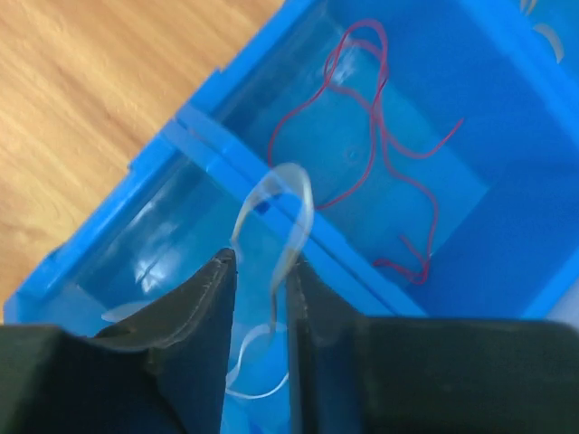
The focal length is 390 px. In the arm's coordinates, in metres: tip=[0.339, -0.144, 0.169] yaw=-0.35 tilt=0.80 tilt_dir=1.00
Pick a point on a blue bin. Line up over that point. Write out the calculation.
Blue bin: pixel (539, 176)
Where the gripper would land: (221, 219)
Offset right in the image ≈ 0.215 m
Offset up in the image ≈ 0.030 m
Image right, in the arm's axes = (cos(yaw), sin(yaw)) = (cos(-0.35), sin(-0.35)) = (0.939, -0.343)
Image up, in the arm's axes = (-sin(yaw), cos(yaw)) = (0.343, 0.939)
Move = offset right * image right + offset up * image up = 0.215 * (0.939, -0.343) + 0.030 * (0.343, 0.939) = (0.212, -0.046) m
New position = tip + move = (0.339, -0.144) + (0.212, -0.046) = (0.551, -0.190) m
Distance to move = sqrt(0.212^2 + (-0.046)^2) = 0.217 m
Lined up before moving (within 0.02 m)? 0.217 >= 0.02, so no
